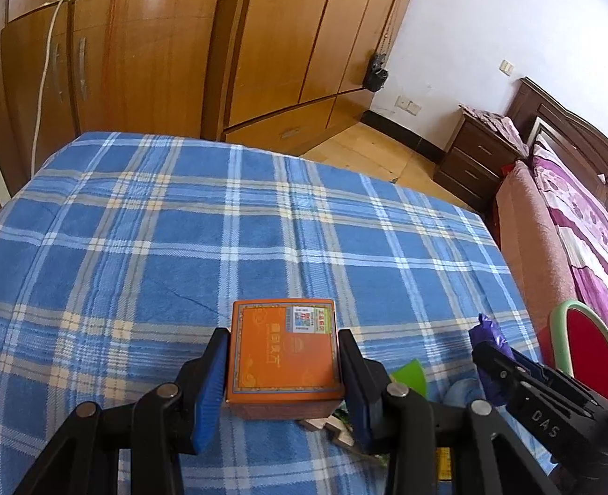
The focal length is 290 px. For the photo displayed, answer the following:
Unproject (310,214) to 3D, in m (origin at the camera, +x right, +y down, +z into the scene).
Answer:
(0.006, -0.030, 0.260)

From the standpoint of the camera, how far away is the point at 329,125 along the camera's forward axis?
146.2 centimetres

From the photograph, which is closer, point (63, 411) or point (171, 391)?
point (171, 391)

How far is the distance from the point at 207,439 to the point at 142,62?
68.8 cm

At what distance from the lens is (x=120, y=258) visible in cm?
17.3

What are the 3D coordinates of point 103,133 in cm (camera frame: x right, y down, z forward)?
(-24.1, -14.5, 26.9)

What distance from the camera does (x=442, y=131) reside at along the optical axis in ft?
5.936

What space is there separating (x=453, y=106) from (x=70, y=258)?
7.155 ft

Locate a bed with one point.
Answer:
(594, 243)

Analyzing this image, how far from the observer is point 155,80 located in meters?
0.519

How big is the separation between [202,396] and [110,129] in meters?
0.684

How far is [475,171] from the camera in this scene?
1.529 metres

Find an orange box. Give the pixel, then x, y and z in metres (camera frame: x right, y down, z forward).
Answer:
[283, 358], at (-0.007, 0.040, 0.100)

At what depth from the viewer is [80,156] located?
231 mm

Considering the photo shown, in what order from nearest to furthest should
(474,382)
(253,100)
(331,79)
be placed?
(474,382) < (253,100) < (331,79)

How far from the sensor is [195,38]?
1.696 ft

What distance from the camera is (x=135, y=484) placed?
36 mm

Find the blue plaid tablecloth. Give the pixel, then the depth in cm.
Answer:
[150, 257], 18.2 cm

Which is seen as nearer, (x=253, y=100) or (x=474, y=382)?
(x=474, y=382)

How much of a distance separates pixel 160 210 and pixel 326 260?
0.142 metres
